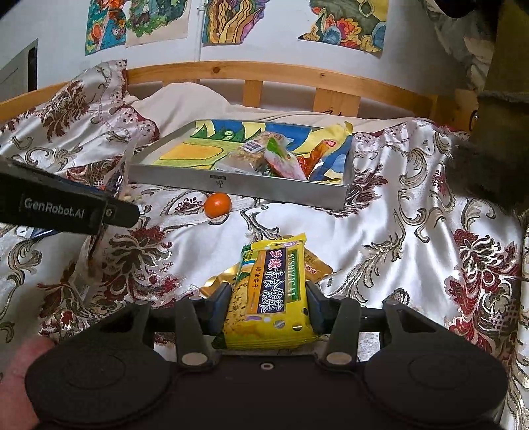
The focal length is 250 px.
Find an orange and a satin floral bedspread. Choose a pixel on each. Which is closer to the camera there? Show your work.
Orange: at (217, 205), depth: about 28.8 cm
Satin floral bedspread: at (447, 254), depth: about 20.9 cm
Depths: 20.9 < 28.8
Closer to the camera: satin floral bedspread
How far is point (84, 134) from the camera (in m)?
0.435
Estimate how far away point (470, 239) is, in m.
0.224
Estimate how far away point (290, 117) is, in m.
0.532
